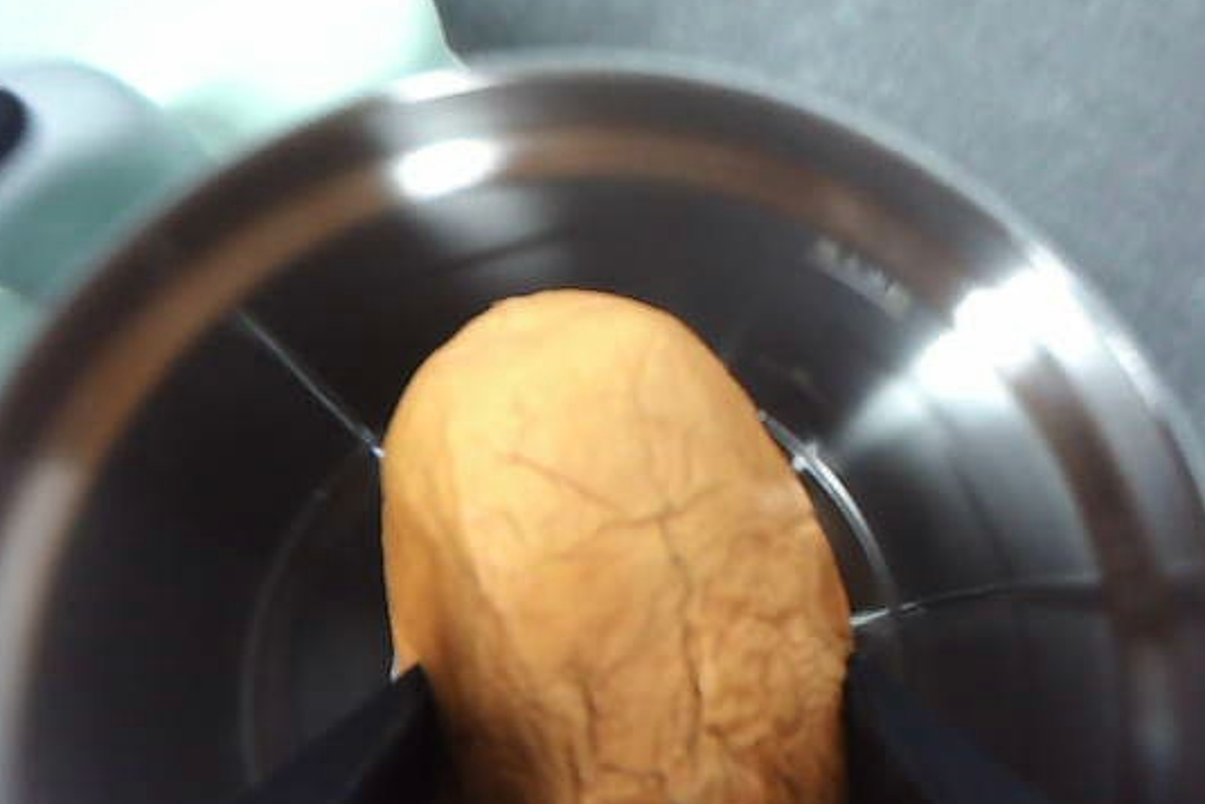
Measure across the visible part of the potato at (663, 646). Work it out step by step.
Real size: about 4.5 cm
Opposite edges: (426, 669), (848, 629)
Size in pixels = sqrt((848 - 426)^2 + (669 - 629)^2) = 424 px
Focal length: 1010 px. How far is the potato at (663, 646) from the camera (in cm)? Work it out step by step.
Depth = focal length * real size / size in pixels = 1010 * 4.5 / 424 = 10.7 cm
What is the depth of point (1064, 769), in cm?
13.8
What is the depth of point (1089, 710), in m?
0.14
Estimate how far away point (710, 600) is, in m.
0.10
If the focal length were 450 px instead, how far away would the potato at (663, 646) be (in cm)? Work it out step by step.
Depth = focal length * real size / size in pixels = 450 * 4.5 / 424 = 4.8 cm
